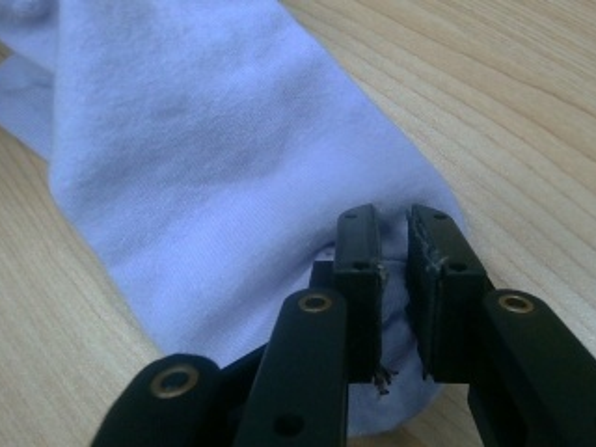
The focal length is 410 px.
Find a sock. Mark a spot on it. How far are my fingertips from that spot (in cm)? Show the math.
Where the fingertips would meet: pixel (383, 246), depth ≈ 11.2 cm
Sock: pixel (205, 129), depth ≈ 11.6 cm
Forward = object depth - fingertip depth = 11.6 - 11.2 = 0.4 cm
Right of the fingertips ≈ -5.1 cm
Down from the fingertips ≈ -3.3 cm
Total distance = √(forward² + right² + down²) = √(0.4² + (-5.1)² + (-3.3)²) = 6.1 cm
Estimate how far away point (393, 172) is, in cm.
10.3
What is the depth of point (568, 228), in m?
0.119
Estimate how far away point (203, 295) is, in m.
0.092
